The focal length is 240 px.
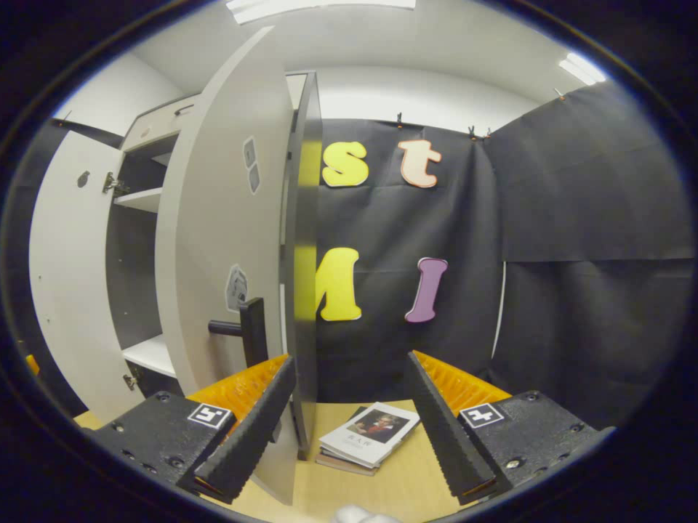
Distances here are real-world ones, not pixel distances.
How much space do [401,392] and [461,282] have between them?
0.626 m

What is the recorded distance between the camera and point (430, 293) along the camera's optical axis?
90.2 centimetres

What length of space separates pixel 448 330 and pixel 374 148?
0.961 m

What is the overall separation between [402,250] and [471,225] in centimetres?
34.6

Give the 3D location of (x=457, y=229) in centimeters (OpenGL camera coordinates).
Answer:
(46.1, 15.4, -90.7)

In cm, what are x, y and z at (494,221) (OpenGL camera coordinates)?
(65.5, 20.6, -88.9)

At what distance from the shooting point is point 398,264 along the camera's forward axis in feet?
2.967

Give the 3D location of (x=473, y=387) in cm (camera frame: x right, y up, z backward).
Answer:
(6.0, -6.8, -8.4)

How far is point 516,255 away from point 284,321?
37.42 inches

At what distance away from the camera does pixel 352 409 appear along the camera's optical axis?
2.421ft

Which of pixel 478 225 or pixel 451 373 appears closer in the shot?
pixel 451 373

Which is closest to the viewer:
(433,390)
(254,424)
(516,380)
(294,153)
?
(254,424)

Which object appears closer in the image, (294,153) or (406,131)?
(294,153)

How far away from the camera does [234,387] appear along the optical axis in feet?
0.297

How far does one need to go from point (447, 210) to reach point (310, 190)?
2.144ft

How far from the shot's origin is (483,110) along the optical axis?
91.7 cm

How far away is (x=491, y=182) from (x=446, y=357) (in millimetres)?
937

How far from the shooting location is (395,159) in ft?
3.008

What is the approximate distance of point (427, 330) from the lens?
2.959 feet

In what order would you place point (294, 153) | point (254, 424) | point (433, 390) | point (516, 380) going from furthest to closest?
1. point (516, 380)
2. point (294, 153)
3. point (433, 390)
4. point (254, 424)

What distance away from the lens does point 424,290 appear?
0.903 meters

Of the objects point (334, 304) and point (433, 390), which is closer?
point (433, 390)

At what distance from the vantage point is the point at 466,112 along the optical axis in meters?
0.918
